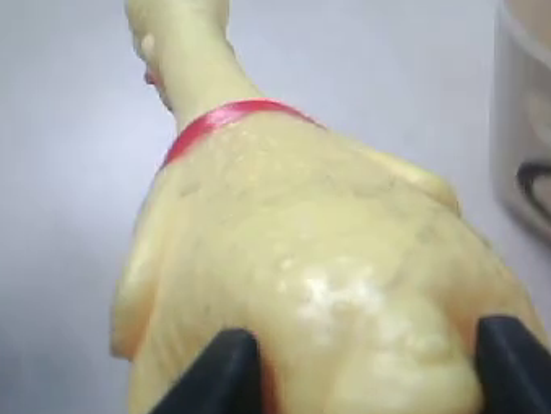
Estimate how far from the lens the surface at x=512, y=137 is.
[1] 40 cm
[2] 74 cm
=> 1
Depth ordering question: the surface at x=296, y=72 in front of the surface at x=525, y=21 relative to the camera?
[1] Yes
[2] No
=> 2
Given 60 cm, is the surface at x=517, y=172 nearer the camera than that?
[1] Yes
[2] No
=> 1
Depth of the surface at x=408, y=341 from the viewer?
[1] 5 cm
[2] 20 cm
[3] 10 cm
=> 3
In this image, is the surface at x=343, y=31 over 90 cm away from the camera?
[1] Yes
[2] No
=> 2
If I'm looking through this camera, how far away is the surface at x=379, y=271?
[1] 10 cm
[2] 18 cm
=> 1
From the surface at x=512, y=137, how far is the surface at x=296, y=72?
[1] 18 cm
[2] 9 cm
=> 1
